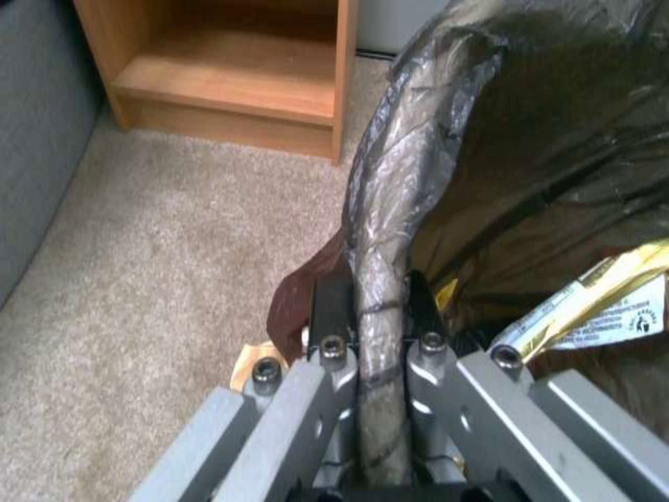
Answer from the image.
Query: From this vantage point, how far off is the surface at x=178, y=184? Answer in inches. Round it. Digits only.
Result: 22
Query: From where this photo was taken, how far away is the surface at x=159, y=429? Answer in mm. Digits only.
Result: 369
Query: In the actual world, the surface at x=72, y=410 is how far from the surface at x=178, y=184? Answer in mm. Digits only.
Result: 288
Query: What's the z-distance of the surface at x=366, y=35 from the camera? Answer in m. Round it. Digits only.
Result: 0.77
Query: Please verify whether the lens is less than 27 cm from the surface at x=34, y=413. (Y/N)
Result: N.
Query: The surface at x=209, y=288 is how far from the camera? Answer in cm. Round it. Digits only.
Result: 46
